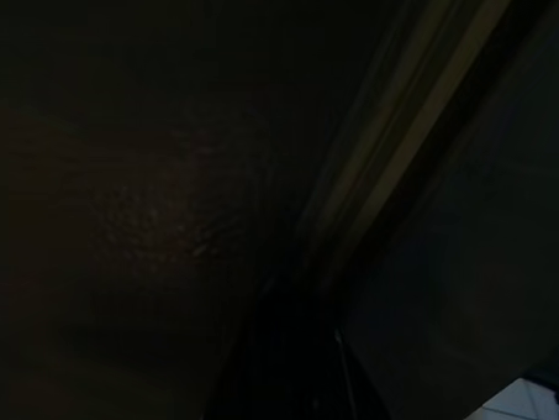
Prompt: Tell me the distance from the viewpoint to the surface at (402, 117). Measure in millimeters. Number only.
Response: 76

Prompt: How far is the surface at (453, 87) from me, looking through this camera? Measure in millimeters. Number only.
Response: 73

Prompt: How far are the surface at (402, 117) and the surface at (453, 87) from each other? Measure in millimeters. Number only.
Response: 8

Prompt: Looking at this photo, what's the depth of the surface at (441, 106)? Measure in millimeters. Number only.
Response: 75

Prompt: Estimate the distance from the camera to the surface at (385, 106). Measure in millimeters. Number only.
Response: 77

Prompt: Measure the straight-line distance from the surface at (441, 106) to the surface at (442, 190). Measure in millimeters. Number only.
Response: 14

